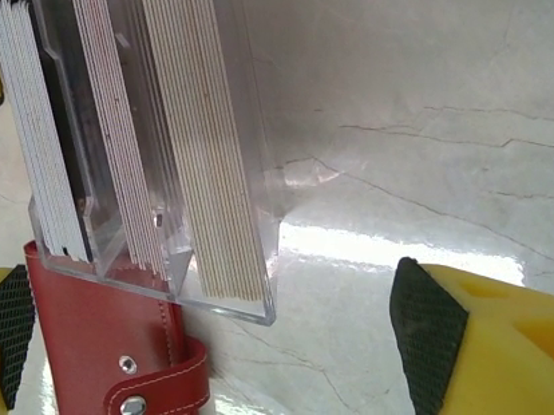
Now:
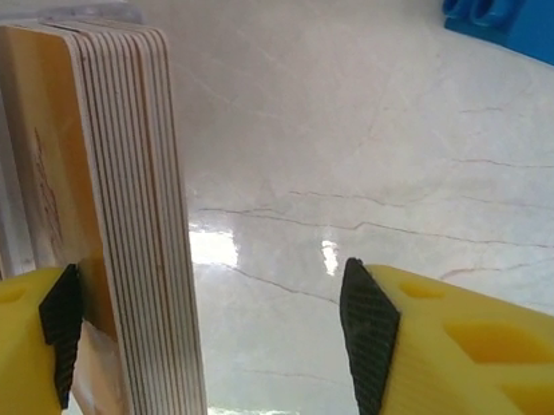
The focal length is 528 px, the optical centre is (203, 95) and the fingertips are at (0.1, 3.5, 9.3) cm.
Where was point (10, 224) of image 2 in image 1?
[145, 91]
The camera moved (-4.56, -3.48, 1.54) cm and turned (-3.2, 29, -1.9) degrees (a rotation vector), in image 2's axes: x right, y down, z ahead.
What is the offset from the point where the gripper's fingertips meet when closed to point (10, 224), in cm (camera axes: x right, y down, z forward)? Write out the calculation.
In image 1: (145, 91)
Lens distortion: small
Without the rotation = (145, 91) rotated by (3.2, -29, 1.9) degrees = (-170, 49)
Shift in x = -170 - 10 = -180 px
Pixels from centre = -170 - 203 = -373 px
Depth = (focal length × move right - pixels from centre × move ahead) / shift = (528 × (-4.56) - (-373) × 1.54) / (-180) = (-2407.68 - (-574.42)) / (-180) = -1833.26 / (-180) = 10.2 cm
Right of the camera = (x - centre x) × depth / focal length = (10 - 203) × 10.2 / 528 = -3.7 cm
Down from the camera = (y - centre y) × depth / focal length = (224 - 95) × 10.2 / 528 = 2.5 cm
From the fingertips = (right, down, depth) - fingertips = (-3.7, 2.5, 10.2) - (0.1, 3.5, 9.3) = (-3.8, -1.0, 0.9) cm
If I closed now, would that point be between the fingertips? maybe
